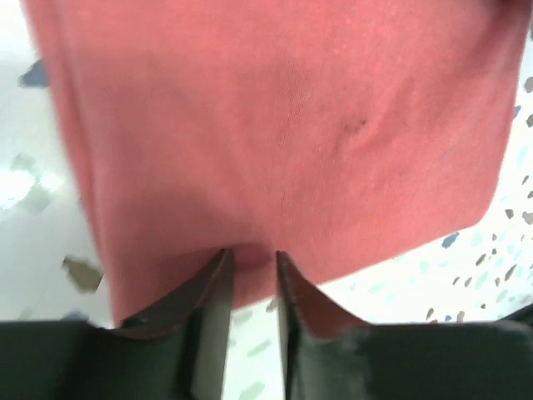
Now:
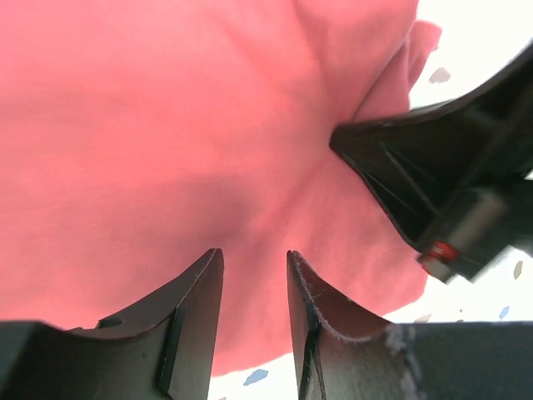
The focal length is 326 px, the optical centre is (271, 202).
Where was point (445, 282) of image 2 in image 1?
moved
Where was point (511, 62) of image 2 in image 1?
moved
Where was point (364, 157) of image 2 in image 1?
moved
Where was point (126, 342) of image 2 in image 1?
on the gripper
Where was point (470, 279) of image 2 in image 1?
moved
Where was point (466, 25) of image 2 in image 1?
out of view
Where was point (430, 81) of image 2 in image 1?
out of view
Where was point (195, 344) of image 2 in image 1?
on the gripper
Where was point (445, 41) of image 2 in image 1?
out of view
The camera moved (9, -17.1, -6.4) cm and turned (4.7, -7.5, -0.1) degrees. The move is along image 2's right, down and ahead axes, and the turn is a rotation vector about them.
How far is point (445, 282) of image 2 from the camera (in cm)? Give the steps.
Match in image 1: it moved, so can't triangulate
Depth by eye ~ 13.3 cm
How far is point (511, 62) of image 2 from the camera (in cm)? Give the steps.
Match in image 1: it moved, so can't triangulate
Depth by eye ~ 9.5 cm
